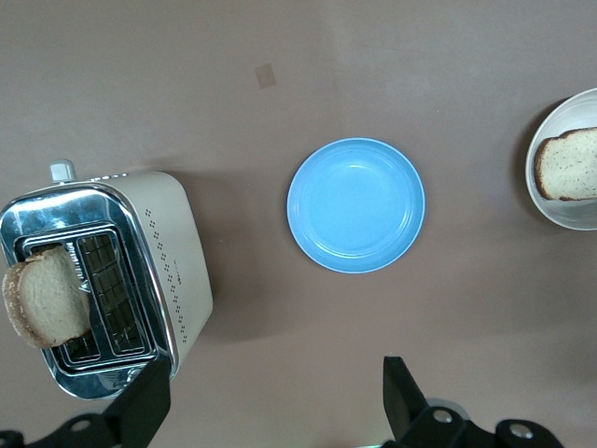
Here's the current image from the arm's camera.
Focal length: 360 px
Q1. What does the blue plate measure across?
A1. About 19.9 centimetres

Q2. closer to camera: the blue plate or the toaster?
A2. The toaster

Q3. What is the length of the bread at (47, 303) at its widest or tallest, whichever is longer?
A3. About 9.5 centimetres

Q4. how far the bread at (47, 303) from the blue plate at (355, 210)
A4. About 39.9 centimetres

